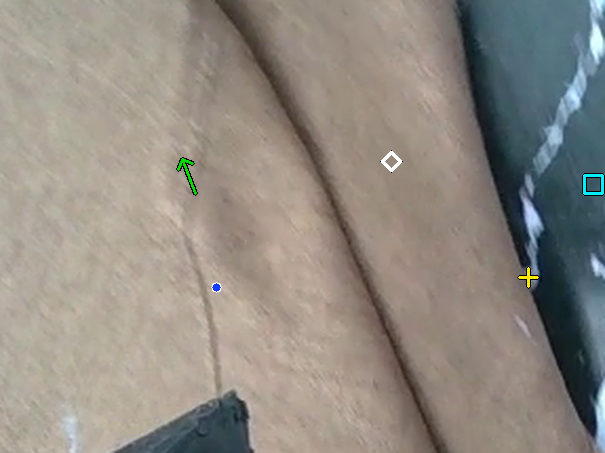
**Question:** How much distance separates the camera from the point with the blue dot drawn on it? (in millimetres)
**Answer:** 249 mm

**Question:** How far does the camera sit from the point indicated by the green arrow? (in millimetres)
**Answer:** 243 mm

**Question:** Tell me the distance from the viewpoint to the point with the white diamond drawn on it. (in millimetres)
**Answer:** 231 mm

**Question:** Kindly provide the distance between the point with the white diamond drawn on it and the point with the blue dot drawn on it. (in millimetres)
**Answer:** 57 mm

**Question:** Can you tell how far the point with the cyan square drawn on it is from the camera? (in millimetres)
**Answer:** 211 mm

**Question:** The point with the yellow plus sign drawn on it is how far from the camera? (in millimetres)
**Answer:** 224 mm

